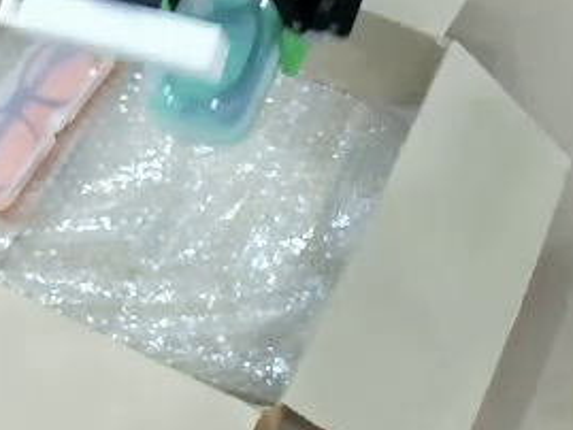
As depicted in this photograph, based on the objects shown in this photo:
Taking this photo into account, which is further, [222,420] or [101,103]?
[101,103]

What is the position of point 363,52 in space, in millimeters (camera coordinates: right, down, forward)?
(52, -110, 513)

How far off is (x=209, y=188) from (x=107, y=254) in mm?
82

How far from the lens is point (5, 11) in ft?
0.799

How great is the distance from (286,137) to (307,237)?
78 millimetres

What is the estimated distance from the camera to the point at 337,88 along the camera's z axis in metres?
0.552

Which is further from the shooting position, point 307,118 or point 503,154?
point 307,118

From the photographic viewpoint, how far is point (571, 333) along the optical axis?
19.33 inches

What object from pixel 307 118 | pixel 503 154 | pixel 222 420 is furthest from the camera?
pixel 307 118

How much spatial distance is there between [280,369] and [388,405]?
0.283ft

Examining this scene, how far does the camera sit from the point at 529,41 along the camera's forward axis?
0.591 m

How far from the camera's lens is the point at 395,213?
0.414m

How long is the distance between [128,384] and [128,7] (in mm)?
213

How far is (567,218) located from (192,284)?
26.6 centimetres

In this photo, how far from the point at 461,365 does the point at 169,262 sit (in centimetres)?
19.6

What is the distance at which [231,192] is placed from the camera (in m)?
0.519

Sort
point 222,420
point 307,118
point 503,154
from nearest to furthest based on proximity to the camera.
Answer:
point 222,420
point 503,154
point 307,118

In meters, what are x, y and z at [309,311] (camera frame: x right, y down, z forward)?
(0.015, 0.060, 0.476)

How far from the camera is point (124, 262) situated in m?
0.495

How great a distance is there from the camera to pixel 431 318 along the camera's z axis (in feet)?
1.367

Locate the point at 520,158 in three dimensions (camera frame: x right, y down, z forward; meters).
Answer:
(0.148, -0.037, 0.474)

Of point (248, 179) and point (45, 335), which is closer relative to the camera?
point (45, 335)

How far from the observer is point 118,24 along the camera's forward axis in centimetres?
24.2
